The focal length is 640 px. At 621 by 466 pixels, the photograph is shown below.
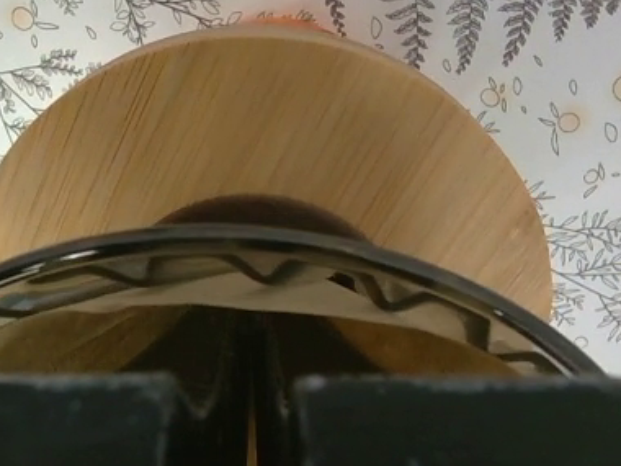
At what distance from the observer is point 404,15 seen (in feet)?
0.80

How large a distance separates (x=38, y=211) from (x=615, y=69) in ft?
0.74

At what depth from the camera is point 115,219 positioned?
122 mm

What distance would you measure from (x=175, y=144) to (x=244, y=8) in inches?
5.61

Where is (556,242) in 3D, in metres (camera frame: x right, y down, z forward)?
(0.106, 0.004, 0.286)

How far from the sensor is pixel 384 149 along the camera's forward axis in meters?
0.12

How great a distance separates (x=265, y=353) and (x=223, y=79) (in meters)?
0.05

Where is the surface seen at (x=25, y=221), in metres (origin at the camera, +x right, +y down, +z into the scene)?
(-0.056, -0.002, 0.121)

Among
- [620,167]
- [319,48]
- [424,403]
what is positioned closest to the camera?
[424,403]

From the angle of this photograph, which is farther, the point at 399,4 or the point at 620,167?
the point at 620,167

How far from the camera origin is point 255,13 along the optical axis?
241mm

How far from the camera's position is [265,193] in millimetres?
120

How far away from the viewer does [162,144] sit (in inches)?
4.53

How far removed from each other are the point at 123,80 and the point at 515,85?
187 millimetres

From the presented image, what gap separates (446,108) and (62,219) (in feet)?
0.25

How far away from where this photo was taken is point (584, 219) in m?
0.28

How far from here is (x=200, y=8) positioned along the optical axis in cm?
23.9

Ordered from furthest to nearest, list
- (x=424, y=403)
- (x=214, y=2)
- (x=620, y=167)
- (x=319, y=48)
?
(x=620, y=167)
(x=214, y=2)
(x=319, y=48)
(x=424, y=403)

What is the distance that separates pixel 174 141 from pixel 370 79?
0.04 metres

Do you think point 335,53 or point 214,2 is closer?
point 335,53

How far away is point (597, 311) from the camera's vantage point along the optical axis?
302mm

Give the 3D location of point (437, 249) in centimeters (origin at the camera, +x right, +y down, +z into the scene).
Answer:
(2.5, 0.3, 12.9)

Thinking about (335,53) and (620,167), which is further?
(620,167)
